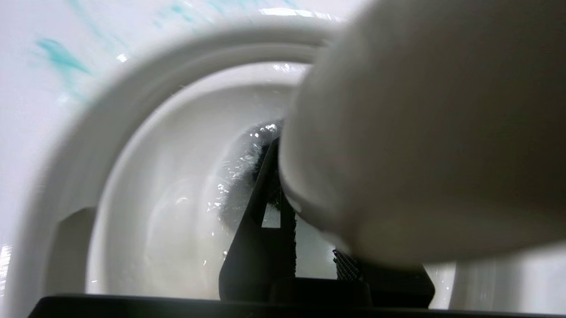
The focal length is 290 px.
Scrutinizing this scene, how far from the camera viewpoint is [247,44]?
0.159 metres

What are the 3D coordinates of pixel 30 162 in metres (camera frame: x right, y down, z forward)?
(-0.134, 0.002, 0.149)

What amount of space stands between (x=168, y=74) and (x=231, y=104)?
0.182ft

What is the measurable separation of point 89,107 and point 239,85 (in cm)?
9.1

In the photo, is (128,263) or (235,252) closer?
(235,252)

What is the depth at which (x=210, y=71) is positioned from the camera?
183 mm

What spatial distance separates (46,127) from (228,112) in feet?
0.370

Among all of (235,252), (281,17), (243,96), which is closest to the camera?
(235,252)

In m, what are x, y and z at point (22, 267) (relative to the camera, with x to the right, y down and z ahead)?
(-0.146, 0.061, 0.157)

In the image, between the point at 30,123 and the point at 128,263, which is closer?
the point at 30,123

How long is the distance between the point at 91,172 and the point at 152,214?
7.2 centimetres

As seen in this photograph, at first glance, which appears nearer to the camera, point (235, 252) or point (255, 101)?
point (235, 252)

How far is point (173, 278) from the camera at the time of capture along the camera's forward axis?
0.846 feet

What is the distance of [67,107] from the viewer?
14.7cm

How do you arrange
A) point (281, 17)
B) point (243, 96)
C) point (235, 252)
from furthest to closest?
1. point (243, 96)
2. point (281, 17)
3. point (235, 252)

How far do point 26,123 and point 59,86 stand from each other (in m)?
0.027

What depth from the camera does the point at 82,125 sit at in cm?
15.9

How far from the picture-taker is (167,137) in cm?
21.8

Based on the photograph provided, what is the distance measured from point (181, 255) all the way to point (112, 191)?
90mm

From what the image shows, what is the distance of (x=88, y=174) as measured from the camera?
7.14 inches

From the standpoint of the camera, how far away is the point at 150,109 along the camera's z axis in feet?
0.620

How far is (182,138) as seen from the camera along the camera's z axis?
8.95 inches

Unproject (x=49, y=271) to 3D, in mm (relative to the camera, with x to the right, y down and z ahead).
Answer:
(-145, 70, 174)
